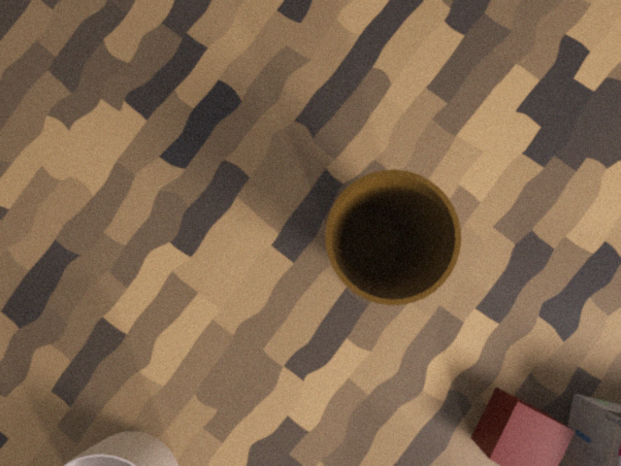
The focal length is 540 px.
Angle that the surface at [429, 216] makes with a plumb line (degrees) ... 6°
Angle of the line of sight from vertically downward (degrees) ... 3°
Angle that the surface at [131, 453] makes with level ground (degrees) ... 87°
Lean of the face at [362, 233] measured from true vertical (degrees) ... 90°
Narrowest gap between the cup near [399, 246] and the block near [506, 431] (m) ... 0.104 m
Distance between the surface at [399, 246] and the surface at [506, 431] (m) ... 0.136 m
